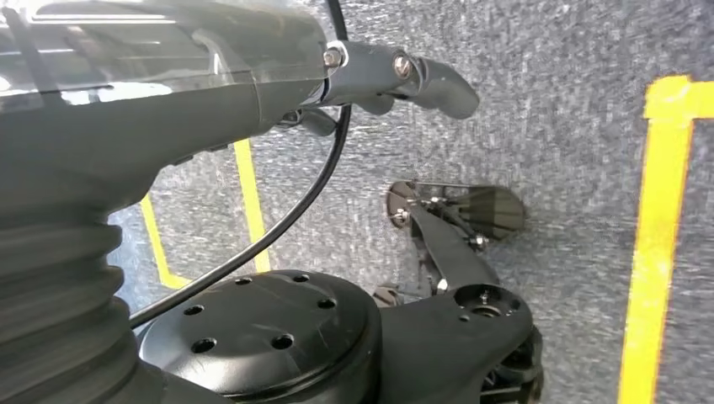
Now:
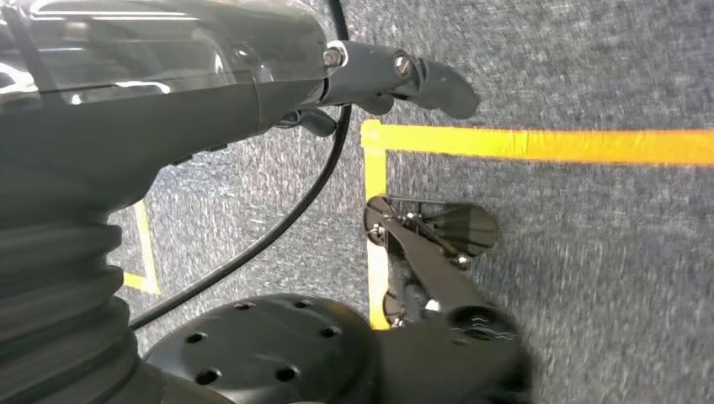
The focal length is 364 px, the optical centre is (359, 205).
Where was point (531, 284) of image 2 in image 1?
[556, 268]
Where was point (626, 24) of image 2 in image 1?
out of view
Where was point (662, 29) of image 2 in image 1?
out of view
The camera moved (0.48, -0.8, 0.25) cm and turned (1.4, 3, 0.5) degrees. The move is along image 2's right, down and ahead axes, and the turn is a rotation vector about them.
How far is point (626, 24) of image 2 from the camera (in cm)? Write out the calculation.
In image 1: out of view, so can't triangulate
Depth by eye ≈ 25.6 cm
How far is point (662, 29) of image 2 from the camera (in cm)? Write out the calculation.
In image 1: out of view, so can't triangulate
Depth by eye ≈ 24.9 cm
